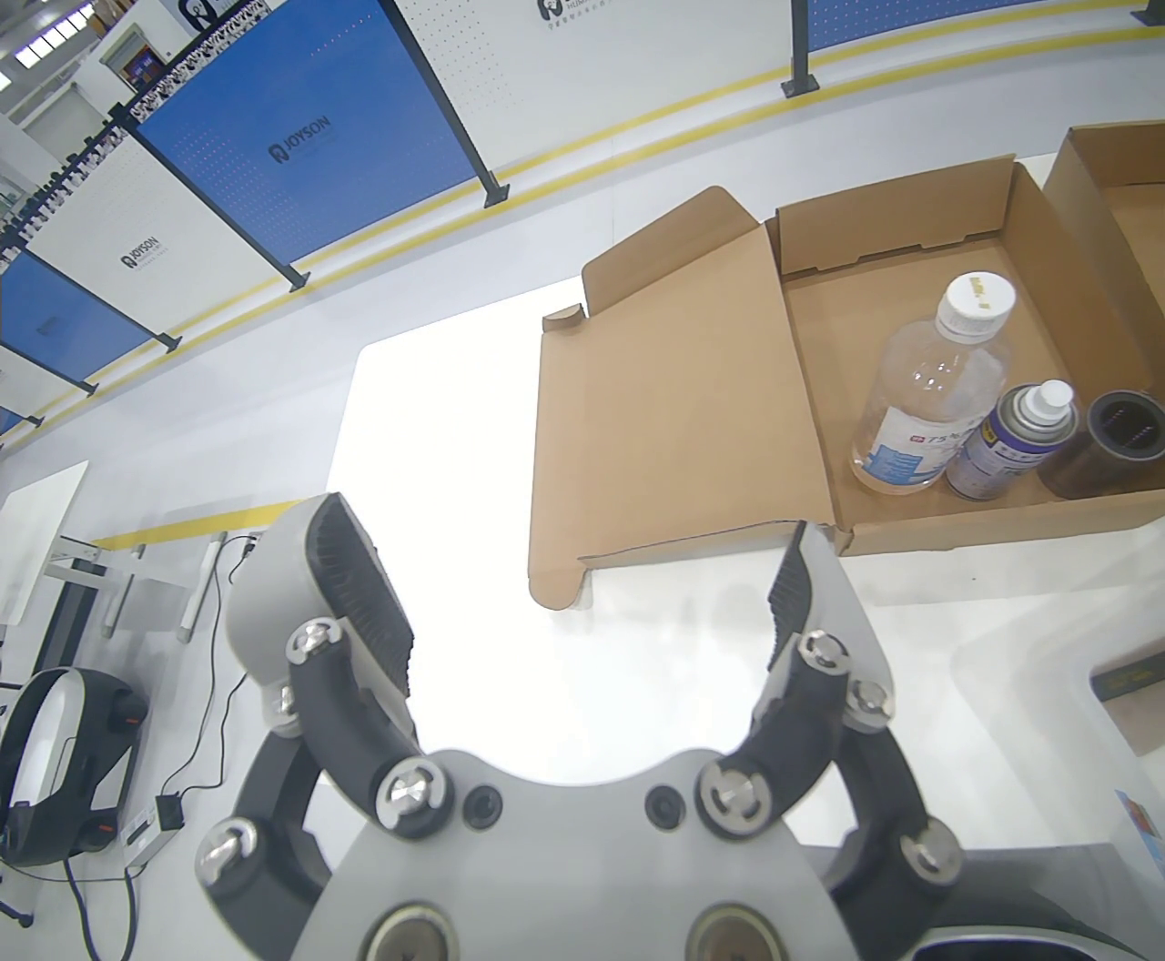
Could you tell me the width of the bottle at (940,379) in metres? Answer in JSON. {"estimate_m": 0.062}
